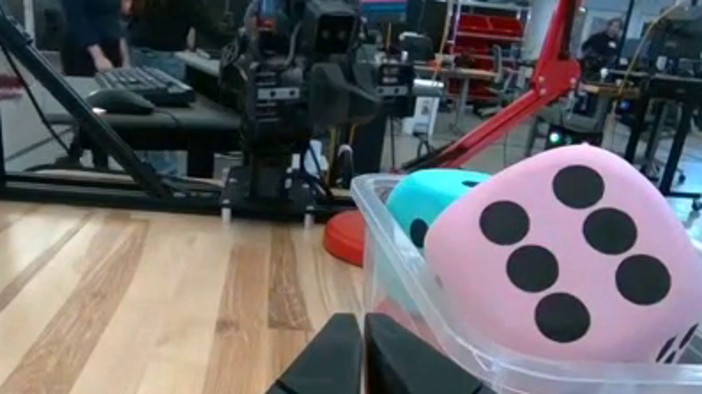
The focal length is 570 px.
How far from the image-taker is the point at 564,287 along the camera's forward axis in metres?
0.204

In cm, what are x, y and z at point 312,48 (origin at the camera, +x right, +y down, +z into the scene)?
(-4.0, -14.8, 58.8)

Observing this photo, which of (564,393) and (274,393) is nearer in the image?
(274,393)

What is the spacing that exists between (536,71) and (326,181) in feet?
0.977

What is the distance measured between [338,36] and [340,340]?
1.746 ft

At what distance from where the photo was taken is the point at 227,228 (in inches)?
27.67

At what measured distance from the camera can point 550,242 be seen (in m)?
0.210

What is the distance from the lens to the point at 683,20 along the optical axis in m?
4.062

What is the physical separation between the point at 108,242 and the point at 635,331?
1.811ft

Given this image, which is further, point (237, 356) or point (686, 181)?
point (686, 181)

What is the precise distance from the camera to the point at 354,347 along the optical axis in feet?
0.289

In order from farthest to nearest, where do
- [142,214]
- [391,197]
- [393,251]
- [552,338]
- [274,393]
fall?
1. [142,214]
2. [391,197]
3. [393,251]
4. [552,338]
5. [274,393]

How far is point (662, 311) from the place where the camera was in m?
0.197

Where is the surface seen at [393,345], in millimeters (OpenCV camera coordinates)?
(6, 23, 88)

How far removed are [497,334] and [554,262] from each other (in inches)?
1.27

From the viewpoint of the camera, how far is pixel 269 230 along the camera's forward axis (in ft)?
2.342

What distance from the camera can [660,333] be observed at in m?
0.197

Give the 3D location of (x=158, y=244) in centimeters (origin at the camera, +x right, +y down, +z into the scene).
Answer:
(-21.7, 5.4, 63.1)

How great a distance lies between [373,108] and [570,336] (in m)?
0.362

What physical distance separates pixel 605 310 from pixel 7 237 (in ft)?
1.983

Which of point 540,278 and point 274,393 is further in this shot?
point 540,278

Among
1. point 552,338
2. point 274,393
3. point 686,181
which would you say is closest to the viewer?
point 274,393

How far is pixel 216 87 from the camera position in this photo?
1195 millimetres
